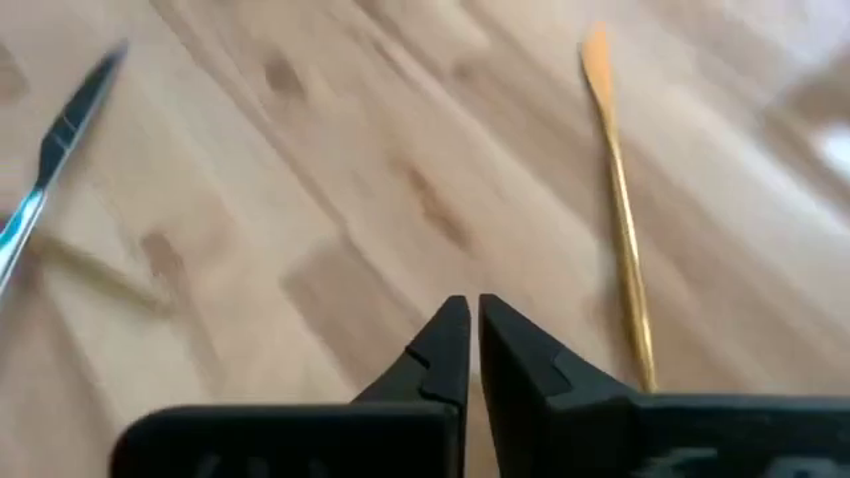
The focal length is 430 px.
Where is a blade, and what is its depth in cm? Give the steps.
Position in the image: (67, 132)
Edge pixels: (37, 175), (124, 42)
Size in the image = √((124 − 37)² + (175 − 42)²) = 159 px
Actual size ≈ 9.5 cm
Distance = focal length × actual size / size in the image = 430 × 9.5 / 159 = 25.7 cm
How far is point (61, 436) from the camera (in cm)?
18.3
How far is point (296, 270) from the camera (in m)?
0.207
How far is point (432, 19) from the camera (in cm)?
26.0
